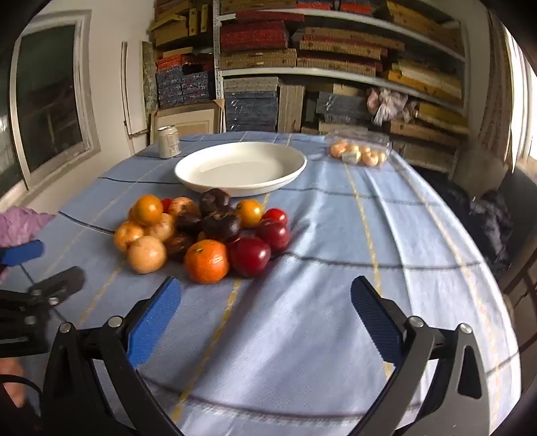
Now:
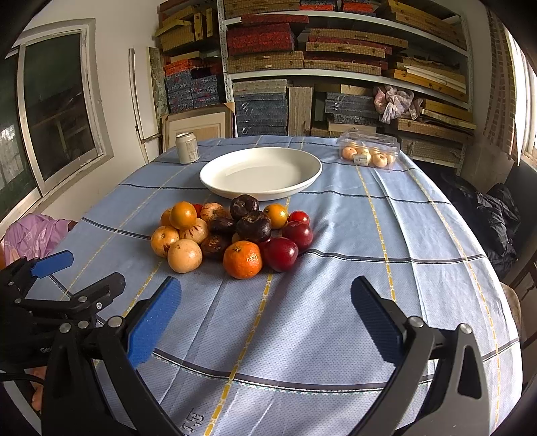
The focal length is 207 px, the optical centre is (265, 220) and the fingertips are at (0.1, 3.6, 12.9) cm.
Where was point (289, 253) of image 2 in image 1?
[259, 256]
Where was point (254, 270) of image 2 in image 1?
[218, 274]
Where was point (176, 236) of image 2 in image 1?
[141, 232]
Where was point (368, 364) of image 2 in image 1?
[348, 390]
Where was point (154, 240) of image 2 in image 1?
[117, 236]
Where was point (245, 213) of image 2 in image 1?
[213, 209]
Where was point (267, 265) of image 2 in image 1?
[233, 269]
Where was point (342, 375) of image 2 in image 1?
[317, 402]
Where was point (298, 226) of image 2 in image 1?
[272, 225]
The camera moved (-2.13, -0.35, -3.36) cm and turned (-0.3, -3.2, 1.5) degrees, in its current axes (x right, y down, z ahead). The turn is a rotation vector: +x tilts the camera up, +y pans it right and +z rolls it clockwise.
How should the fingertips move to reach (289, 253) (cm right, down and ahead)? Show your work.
Match in image 1: (259, 256)
Lens distortion: small
Without the rotation = (259, 256) rotated by (0.3, 3.2, -1.5) degrees = (271, 255)
Disparity in x = 271 - 289 = -18 px
Pixels from centre = 271 - 265 = 6 px
Depth = (focal length * move right - pixels from centre * move ahead) / disparity = (207 * (-2.13) - 6 * (-3.36)) / (-18) = (-440.91 - (-20.16)) / (-18) = -420.75 / (-18) = 23.4 cm
Right of the camera = (x - centre x) * depth / focal length = (289 - 265) * 23.4 / 207 = 2.7 cm
Down from the camera = (y - centre y) * depth / focal length = (253 - 220) * 23.4 / 207 = 3.7 cm
Offset = (right, down, depth) - fingertips = (2.7, 3.7, 23.4) - (0.1, 3.6, 12.9) = (2.6, 0.1, 10.5) cm
Between the fingers? no
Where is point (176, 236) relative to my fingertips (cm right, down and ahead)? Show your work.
Match in image 1: (141, 232)
Lens distortion: too large to triangulate
Depth: about 27.1 cm
Right of the camera: about -12.4 cm
Down from the camera: about 2.1 cm
Offset = (right, down, depth) - fingertips = (-12.4, 2.1, 27.1) - (0.1, 3.6, 12.9) = (-12.5, -1.5, 14.2) cm
Between the fingers? no
